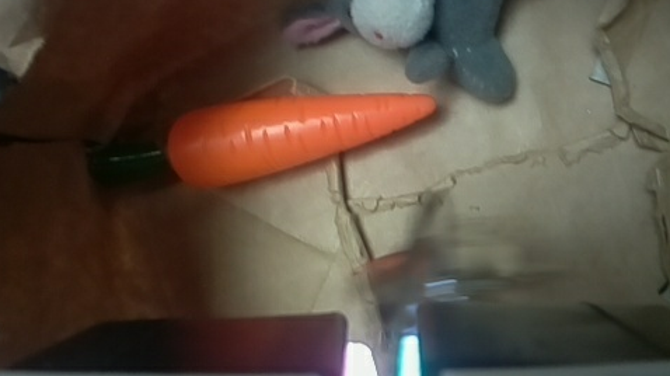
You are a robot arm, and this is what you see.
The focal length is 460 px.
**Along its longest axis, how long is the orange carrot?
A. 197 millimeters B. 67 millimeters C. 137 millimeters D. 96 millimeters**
D

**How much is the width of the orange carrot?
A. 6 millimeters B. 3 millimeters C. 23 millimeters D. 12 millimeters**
C

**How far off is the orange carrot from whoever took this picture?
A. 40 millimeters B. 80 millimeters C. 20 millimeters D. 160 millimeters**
D

